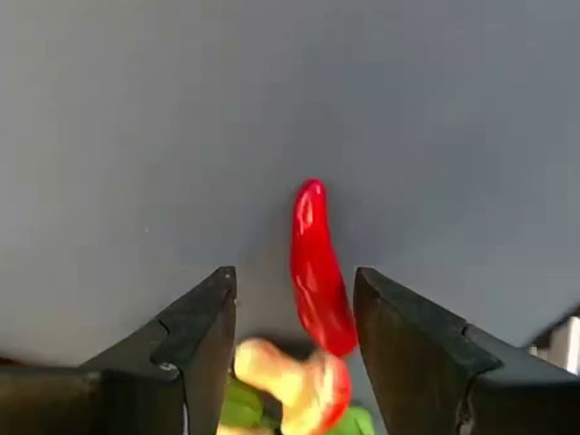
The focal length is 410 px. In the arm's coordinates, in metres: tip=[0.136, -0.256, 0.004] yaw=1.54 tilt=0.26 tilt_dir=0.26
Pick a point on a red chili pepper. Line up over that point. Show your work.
Red chili pepper: pixel (321, 300)
Where the gripper would land: (277, 259)
Error right in the image ≈ 0.010 m
Error up in the image ≈ -0.001 m
Image right, in the arm's axes = (cos(yaw), sin(yaw)) = (cos(1.54), sin(1.54)) = (0.031, 1.000)
Image up, in the arm's axes = (-sin(yaw), cos(yaw)) = (-1.000, 0.031)
Move = error right × image right + error up × image up = 0.010 × (0.031, 1.000) + (-0.001) × (-1.000, 0.031) = (0.001, 0.010) m
Goal = tip + move = (0.136, -0.256) + (0.001, 0.010) = (0.137, -0.246) m
Length of the move = √(0.001² + 0.010²) = 0.010 m
Lined up before the move (within 0.02 m)? 0.010 < 0.02, so yes
